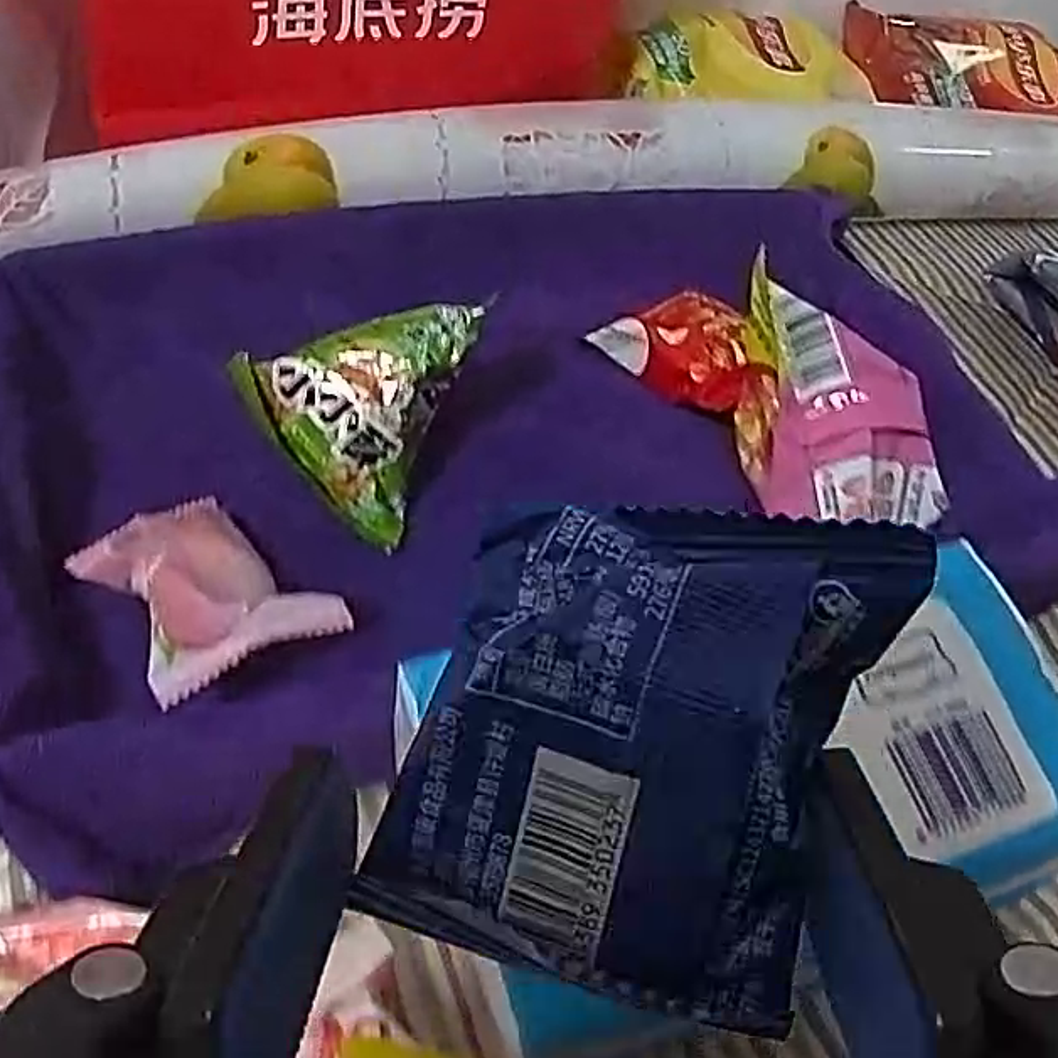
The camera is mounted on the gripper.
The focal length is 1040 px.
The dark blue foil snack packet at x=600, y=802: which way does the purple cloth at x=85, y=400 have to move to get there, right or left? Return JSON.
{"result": "right"}
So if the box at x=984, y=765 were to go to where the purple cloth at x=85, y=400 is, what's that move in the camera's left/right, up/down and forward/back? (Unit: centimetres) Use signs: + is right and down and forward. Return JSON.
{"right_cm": -25.7, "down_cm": -9.5, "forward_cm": 10.5}
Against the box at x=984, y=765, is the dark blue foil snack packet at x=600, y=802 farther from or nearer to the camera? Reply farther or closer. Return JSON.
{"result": "closer"}
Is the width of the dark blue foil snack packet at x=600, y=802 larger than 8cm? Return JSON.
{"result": false}
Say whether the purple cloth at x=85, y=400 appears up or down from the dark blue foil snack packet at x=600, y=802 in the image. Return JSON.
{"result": "up"}
